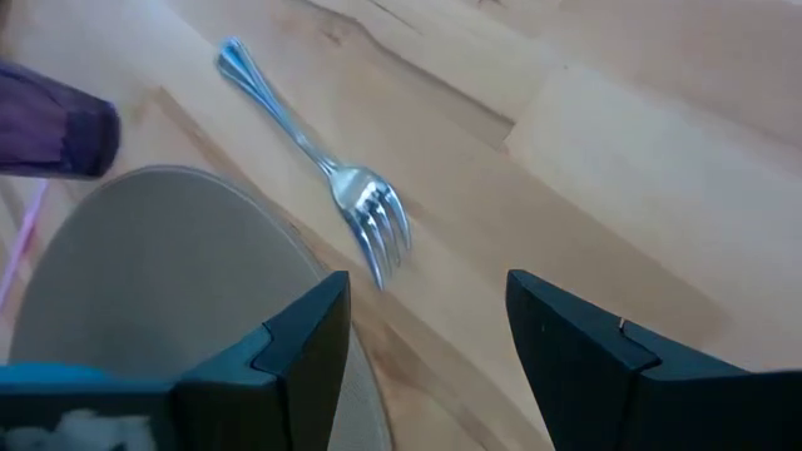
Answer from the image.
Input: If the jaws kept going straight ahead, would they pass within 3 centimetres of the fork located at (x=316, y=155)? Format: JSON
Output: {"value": false}
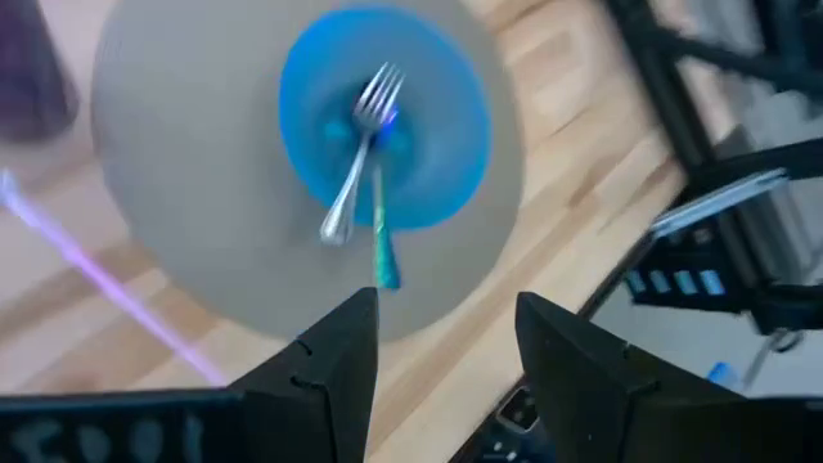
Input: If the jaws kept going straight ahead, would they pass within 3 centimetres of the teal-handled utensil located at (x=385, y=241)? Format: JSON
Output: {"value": false}
